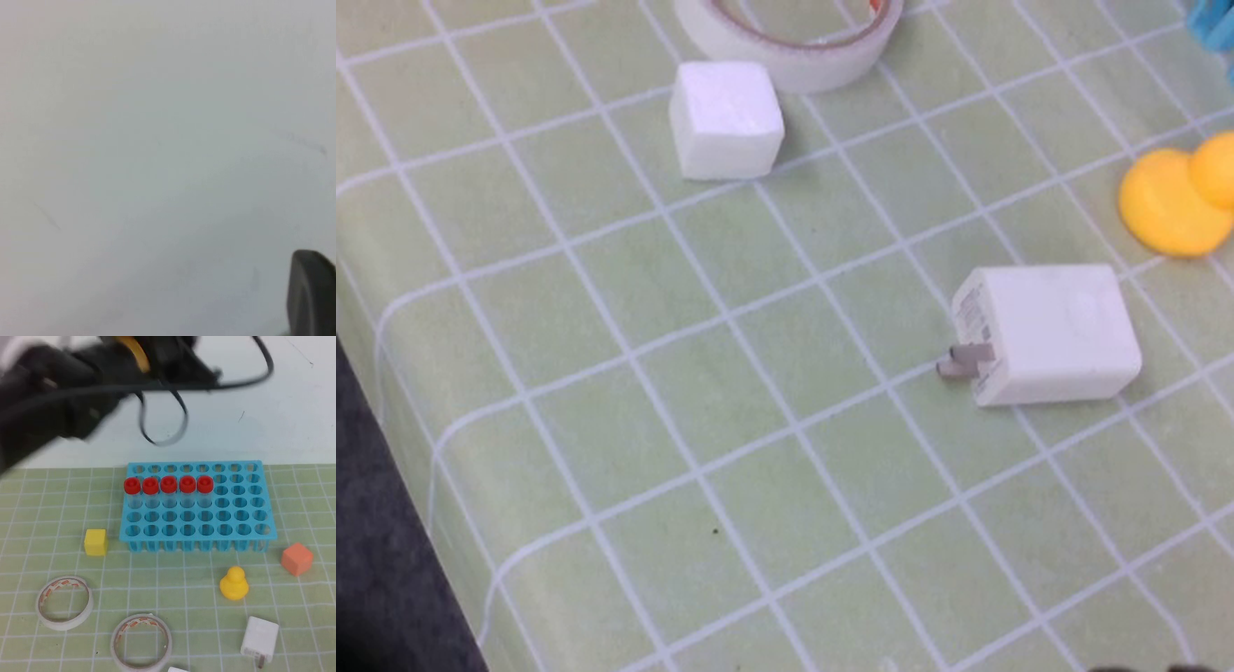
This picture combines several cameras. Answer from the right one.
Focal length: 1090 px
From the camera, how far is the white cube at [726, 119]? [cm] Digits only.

38.0

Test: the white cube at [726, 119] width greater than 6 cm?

No

